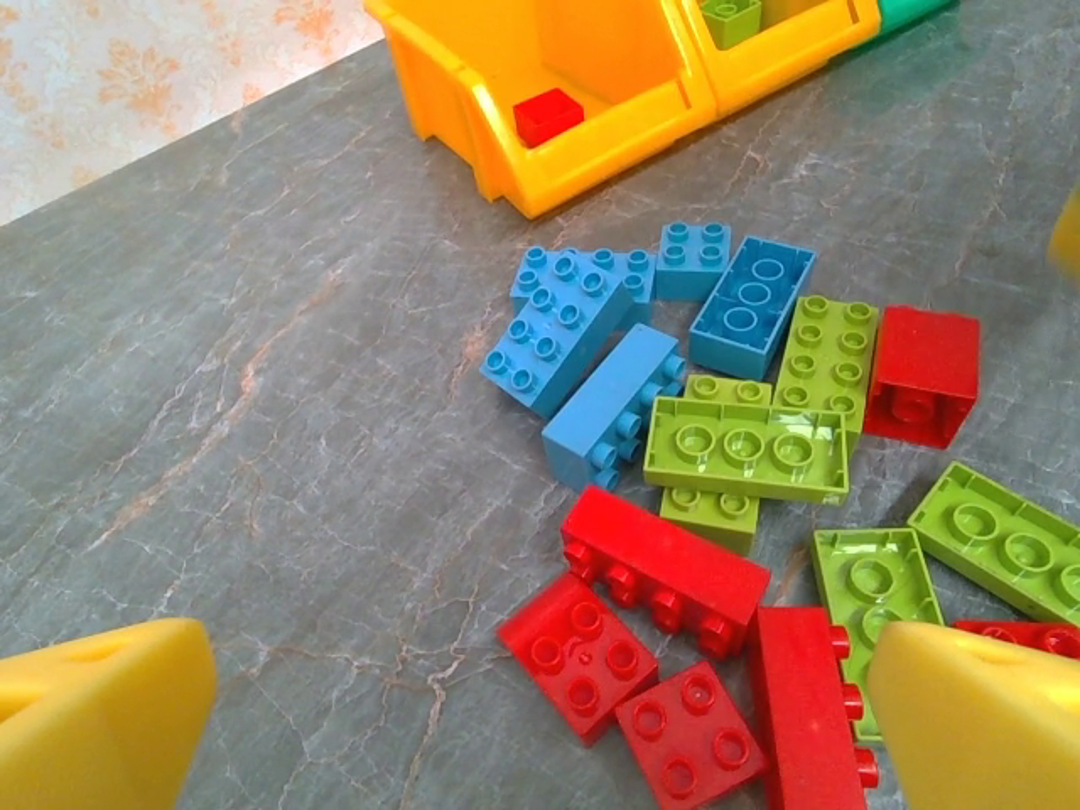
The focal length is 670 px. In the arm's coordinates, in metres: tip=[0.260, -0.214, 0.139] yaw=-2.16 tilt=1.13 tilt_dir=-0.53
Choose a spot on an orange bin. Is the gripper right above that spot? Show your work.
Orange bin: pixel (638, 63)
Going straight down, the gripper lands at: (601, 799)
Gap right in the image ≈ 0.048 m
Gap up in the image ≈ 0.353 m
Image right, in the arm's axes = (cos(yaw), sin(yaw)) = (cos(-2.16), sin(-2.16)) = (-0.556, -0.831)
Image up, in the arm's axes = (-sin(yaw), cos(yaw)) = (0.831, -0.556)
Move = gap right × image right + gap up × image up = 0.048 × (-0.556, -0.831) + 0.353 × (0.831, -0.556) = (0.267, -0.236) m
New position = tip + move = (0.260, -0.214) + (0.267, -0.236) = (0.527, -0.450) m
Distance to move = √(0.267² + (-0.236)²) = 0.356 m
Lined up (within 0.02 m)? 0.356 ≥ 0.02, so no
